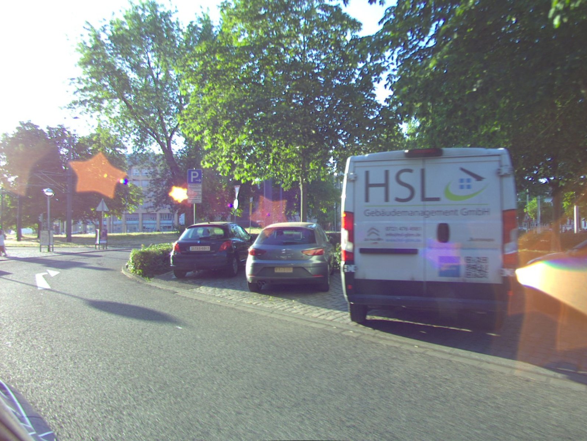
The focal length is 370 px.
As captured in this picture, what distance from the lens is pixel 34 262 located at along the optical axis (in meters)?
16.7

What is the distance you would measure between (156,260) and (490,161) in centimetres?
1015

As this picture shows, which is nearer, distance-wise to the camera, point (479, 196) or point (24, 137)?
point (479, 196)

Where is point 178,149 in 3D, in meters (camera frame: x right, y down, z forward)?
(-12.37, -7.54, 40.18)

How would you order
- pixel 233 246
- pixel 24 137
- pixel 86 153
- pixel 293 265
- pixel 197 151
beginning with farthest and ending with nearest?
pixel 24 137
pixel 86 153
pixel 197 151
pixel 233 246
pixel 293 265

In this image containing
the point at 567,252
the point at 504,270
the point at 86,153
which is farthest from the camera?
the point at 86,153

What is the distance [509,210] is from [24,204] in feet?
216

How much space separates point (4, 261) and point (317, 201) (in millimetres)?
28203

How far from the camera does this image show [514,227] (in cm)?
400

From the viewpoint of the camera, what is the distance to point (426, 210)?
13.9 ft

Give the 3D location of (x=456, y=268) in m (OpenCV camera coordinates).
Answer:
(1.87, 0.52, 4.10)

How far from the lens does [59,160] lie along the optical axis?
136 ft

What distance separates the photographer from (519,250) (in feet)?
13.0

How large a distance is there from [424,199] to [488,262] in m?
0.96

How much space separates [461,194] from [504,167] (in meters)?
0.55

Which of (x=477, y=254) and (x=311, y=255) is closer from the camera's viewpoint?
(x=477, y=254)

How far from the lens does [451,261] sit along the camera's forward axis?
413 cm

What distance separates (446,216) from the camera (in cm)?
418

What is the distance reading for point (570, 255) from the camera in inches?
203

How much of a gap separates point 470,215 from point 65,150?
175 ft

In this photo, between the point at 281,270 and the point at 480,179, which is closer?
the point at 480,179

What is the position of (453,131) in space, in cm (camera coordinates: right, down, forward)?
(339, -182, 762)

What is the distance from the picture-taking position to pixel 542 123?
935 cm
